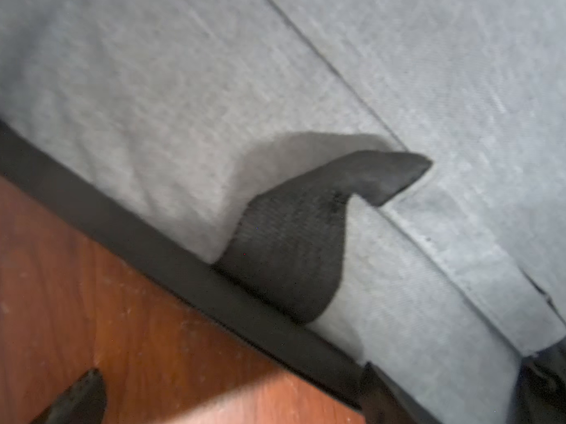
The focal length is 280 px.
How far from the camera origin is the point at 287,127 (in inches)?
3.67

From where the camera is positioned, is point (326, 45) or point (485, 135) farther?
point (485, 135)

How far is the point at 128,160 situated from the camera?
83mm

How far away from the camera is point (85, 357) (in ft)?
0.280

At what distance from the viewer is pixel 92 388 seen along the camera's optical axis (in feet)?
0.239

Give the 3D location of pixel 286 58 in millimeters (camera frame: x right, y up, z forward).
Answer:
(0, 47, 93)

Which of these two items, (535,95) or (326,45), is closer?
(326,45)

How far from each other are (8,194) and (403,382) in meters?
0.167

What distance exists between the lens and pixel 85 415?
6.9 cm

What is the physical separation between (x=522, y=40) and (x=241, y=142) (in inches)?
4.76

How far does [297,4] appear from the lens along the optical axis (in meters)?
0.094

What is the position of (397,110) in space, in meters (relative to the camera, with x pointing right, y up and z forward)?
(0.040, 0.034, 0.109)

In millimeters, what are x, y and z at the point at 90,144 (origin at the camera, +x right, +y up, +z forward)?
(-61, 20, 79)

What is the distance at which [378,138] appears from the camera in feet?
0.347

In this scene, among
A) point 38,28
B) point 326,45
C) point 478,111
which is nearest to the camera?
point 38,28

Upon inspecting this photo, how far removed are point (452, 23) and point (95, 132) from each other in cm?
13.3

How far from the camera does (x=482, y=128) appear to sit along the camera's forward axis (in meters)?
0.123

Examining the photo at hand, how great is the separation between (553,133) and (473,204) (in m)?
0.048

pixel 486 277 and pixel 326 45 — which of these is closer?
pixel 326 45

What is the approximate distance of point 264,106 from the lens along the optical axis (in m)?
0.090

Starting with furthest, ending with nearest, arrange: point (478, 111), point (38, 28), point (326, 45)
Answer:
point (478, 111)
point (326, 45)
point (38, 28)

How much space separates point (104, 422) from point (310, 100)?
12.8 centimetres
